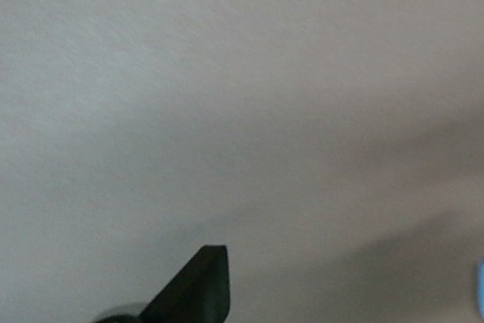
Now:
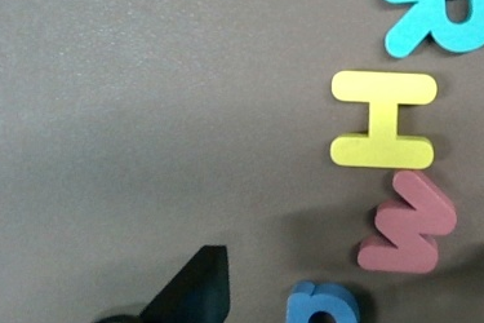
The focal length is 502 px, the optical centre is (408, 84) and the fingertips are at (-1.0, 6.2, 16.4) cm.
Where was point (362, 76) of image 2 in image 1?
out of view
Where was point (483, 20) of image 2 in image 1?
out of view
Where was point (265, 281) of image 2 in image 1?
[456, 255]
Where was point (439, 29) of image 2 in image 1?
out of view
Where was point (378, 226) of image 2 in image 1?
out of view
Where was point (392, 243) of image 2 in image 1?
out of view
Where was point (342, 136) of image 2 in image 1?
out of view
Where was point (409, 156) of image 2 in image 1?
out of view
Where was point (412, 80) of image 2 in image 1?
out of view
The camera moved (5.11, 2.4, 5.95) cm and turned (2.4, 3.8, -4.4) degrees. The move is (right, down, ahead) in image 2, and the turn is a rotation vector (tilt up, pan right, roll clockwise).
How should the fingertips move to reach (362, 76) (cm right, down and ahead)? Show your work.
In image 1: out of view, so can't triangulate
Depth by eye ≈ 15.2 cm
Right of the camera = (x − centre x) × depth / focal length = (362 − 408) × 15.2 / 502 = -1.4 cm
Down from the camera = (y − centre y) × depth / focal length = (76 − 84) × 15.2 / 502 = -0.2 cm
Offset = (right, down, depth) − fingertips = (-1.4, -0.2, 15.2) − (-1.0, 6.2, 16.4) = (-0.4, -6.4, -1.2) cm
Would closing now pinch that exact spot? no
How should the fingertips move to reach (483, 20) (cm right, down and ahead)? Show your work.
In image 1: out of view, so can't triangulate
Depth by eye ≈ 14.8 cm
Right of the camera = (x − centre x) × depth / focal length = (483 − 408) × 14.8 / 502 = 2.2 cm
Down from the camera = (y − centre y) × depth / focal length = (20 − 84) × 14.8 / 502 = -1.9 cm
Offset = (right, down, depth) − fingertips = (2.2, -1.9, 14.8) − (-1.0, 6.2, 16.4) = (3.2, -8.1, -1.6) cm
Would closing now pinch that exact spot? no
